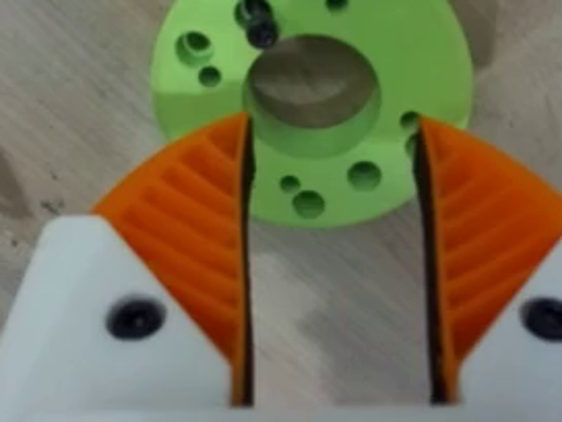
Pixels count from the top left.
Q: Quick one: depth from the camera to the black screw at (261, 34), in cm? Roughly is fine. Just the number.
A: 19
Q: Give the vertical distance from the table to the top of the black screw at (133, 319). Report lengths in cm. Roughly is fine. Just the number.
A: 12
